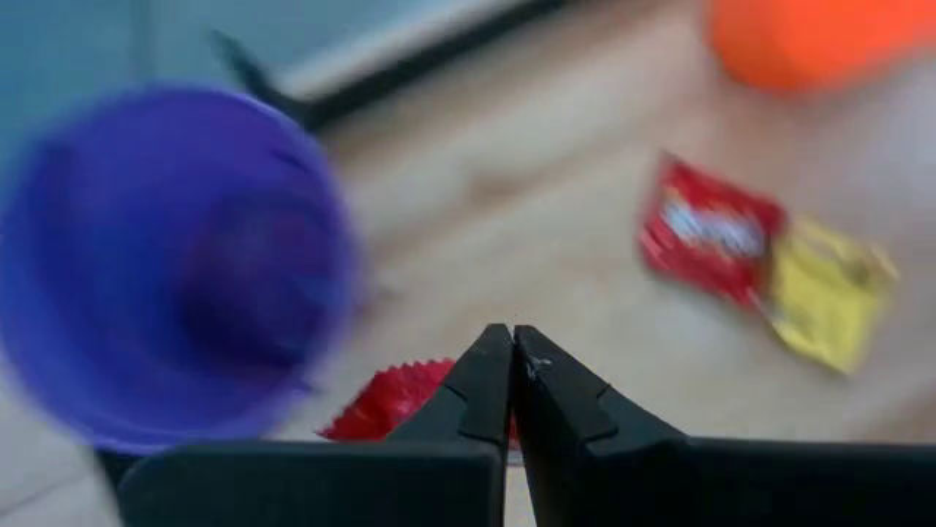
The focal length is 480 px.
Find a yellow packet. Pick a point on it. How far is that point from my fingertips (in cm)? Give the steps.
Where the fingertips would meet: at (515, 350), depth ≈ 11.0 cm
Yellow packet: at (834, 277), depth ≈ 28.7 cm
Forward = object depth − fingertip depth = 28.7 − 11.0 = 17.7 cm
Right of the fingertips ≈ 21.2 cm
Down from the fingertips ≈ -1.3 cm
Straight-line distance = √(forward² + right² + down²) = √(17.7² + 21.2² + (-1.3)²) = 27.6 cm
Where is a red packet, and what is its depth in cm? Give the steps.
Position in the image: (712, 226)
Edges: (649, 207), (767, 257)
Size in pixels = √((767 − 649)² + (257 − 207)²) = 128 px
Real size ≈ 7.6 cm
Depth = focal length × real size ÷ size in pixels = 480 × 7.6 ÷ 128 = 28.5 cm
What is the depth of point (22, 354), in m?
0.182
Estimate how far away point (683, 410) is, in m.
0.289
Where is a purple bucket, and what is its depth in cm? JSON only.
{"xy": [180, 265], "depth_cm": 26.9}
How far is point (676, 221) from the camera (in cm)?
29.3
